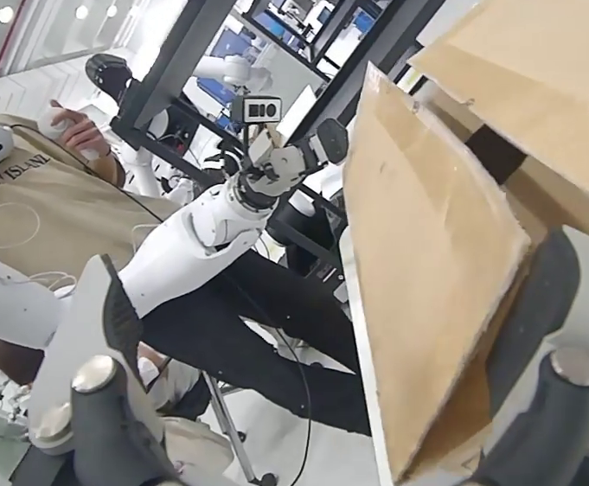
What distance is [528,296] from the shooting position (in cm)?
8.8

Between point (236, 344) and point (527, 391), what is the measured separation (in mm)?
935

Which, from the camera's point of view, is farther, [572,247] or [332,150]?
[332,150]

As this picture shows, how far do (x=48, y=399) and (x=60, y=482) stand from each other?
0.015 meters

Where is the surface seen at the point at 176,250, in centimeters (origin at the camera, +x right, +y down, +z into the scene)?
(-17.5, 1.7, 64.2)

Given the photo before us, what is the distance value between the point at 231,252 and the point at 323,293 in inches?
19.57

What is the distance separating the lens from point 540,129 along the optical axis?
0.161 meters

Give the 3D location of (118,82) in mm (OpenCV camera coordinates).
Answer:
(-673, -591, 1598)

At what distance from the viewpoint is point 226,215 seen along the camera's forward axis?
608 mm

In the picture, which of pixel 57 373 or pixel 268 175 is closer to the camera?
pixel 57 373

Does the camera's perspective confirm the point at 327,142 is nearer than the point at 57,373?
No

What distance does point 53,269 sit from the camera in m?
0.859

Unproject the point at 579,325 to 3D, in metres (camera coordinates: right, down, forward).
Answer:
(0.052, 0.016, 0.072)

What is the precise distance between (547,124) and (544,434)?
142mm

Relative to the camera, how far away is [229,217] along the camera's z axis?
0.607m

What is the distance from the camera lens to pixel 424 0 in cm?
73.2

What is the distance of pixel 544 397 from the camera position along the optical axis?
0.218 ft

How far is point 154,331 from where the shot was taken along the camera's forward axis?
92.5 centimetres

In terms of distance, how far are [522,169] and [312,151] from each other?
13.85 inches

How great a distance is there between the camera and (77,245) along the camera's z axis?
88.7 cm

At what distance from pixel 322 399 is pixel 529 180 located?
36.64 inches
